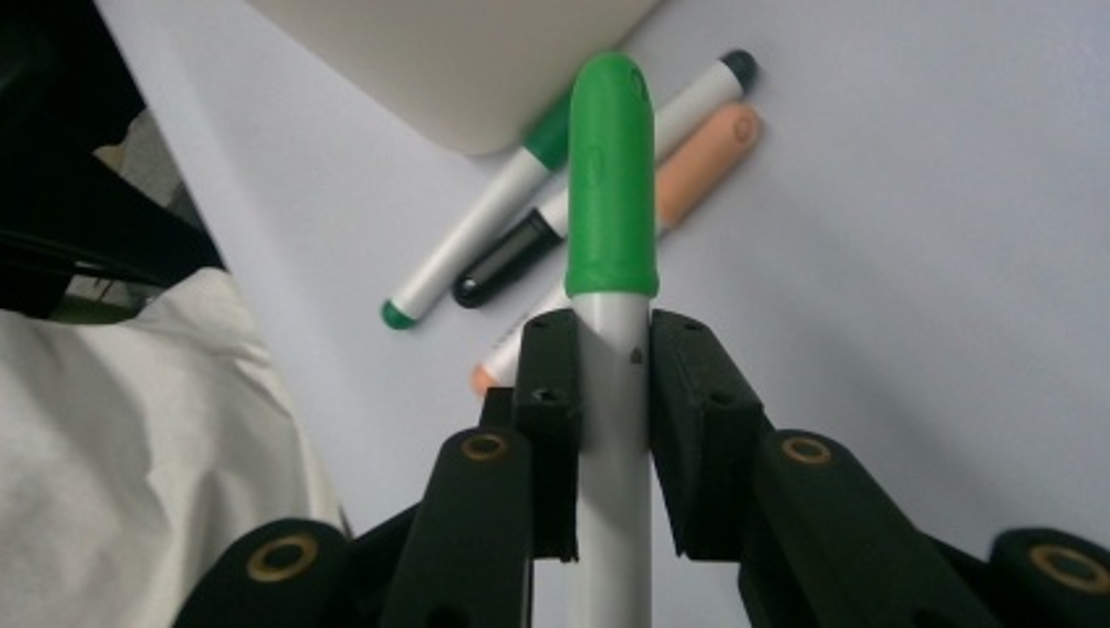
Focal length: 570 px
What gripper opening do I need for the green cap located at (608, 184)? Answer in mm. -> 15 millimetres
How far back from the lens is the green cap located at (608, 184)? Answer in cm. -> 9.8 centimetres
